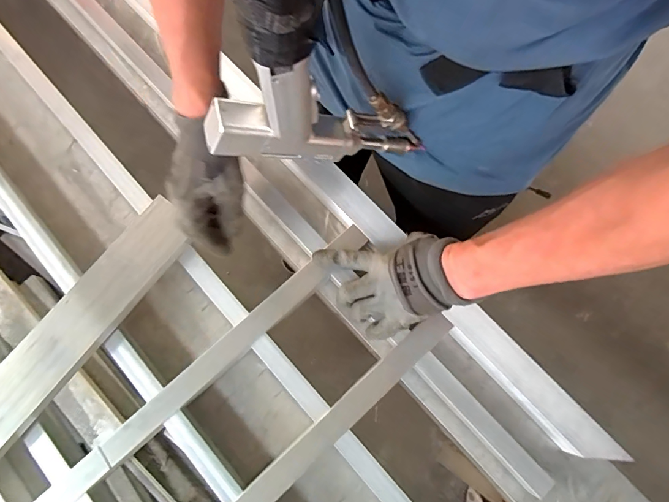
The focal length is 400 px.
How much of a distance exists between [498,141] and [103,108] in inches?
55.82

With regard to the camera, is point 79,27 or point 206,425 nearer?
point 206,425

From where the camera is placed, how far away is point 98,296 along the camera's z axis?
475 mm

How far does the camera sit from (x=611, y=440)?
1.574ft

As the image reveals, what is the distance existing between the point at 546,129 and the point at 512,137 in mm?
30

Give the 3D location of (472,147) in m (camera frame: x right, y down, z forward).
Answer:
(0.144, -0.109, 0.444)

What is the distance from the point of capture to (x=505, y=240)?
0.38 metres

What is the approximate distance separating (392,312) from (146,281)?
306 millimetres

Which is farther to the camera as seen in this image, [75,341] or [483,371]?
[483,371]

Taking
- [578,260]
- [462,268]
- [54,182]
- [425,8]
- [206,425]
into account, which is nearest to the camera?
[425,8]

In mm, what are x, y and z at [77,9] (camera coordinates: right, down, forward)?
(-433, -405, 658)

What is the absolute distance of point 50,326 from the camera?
1.501 ft

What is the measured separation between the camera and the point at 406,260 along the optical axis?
1.532 ft

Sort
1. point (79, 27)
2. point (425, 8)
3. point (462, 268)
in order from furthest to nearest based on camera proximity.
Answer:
1. point (79, 27)
2. point (462, 268)
3. point (425, 8)

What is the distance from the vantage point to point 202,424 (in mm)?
491

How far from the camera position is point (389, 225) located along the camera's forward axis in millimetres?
539

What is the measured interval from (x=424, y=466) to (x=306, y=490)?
81.2cm

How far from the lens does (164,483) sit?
41.31 inches

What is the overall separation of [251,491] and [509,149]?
0.47 m

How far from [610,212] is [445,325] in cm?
24.6

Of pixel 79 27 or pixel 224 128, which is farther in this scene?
pixel 79 27

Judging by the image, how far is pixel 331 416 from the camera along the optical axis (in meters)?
0.47

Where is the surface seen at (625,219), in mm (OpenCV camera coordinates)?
(194, -21, 288)
